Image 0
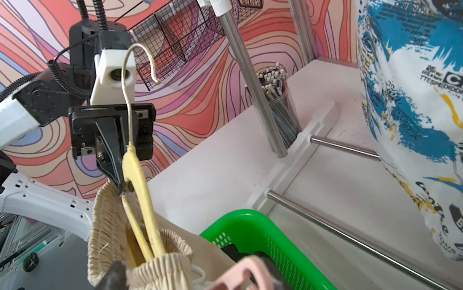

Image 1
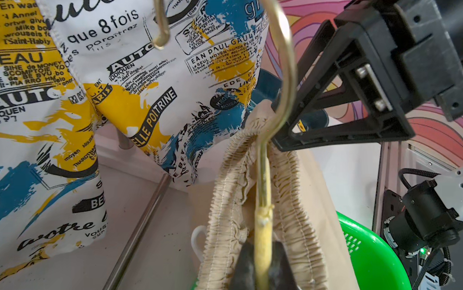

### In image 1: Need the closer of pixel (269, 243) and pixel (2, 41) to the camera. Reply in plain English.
Pixel (269, 243), I think.

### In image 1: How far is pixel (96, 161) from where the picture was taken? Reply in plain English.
I'd estimate 29.7 cm.

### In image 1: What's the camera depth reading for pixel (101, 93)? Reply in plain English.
Approximately 26.8 cm.

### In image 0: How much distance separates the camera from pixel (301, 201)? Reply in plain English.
Somewhere near 54.9 cm.

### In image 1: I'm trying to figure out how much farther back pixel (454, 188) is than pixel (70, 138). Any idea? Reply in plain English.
I'd say 7.4 cm.

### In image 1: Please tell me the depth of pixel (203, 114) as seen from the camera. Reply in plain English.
I'd say 39.3 cm.

